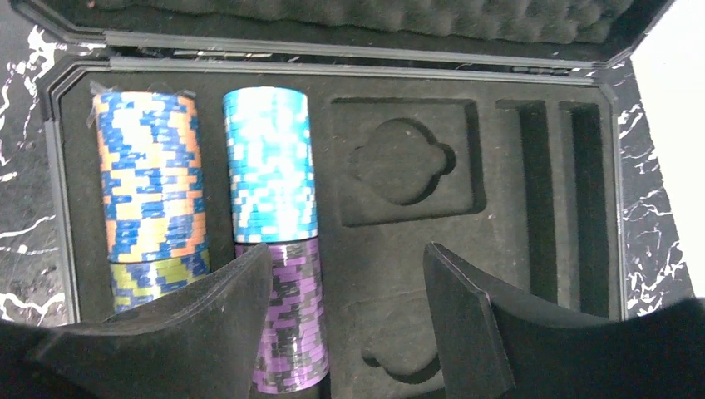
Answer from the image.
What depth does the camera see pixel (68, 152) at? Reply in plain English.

In camera coordinates, pixel (68, 152) has a depth of 14.7 centimetres.

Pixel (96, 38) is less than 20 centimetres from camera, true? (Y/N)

Y

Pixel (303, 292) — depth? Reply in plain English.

The range from the camera to pixel (303, 292) is 16.2 centimetres.

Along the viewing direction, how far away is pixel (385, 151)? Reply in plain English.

From where the picture was taken, pixel (385, 151) is about 21.4 centimetres away.

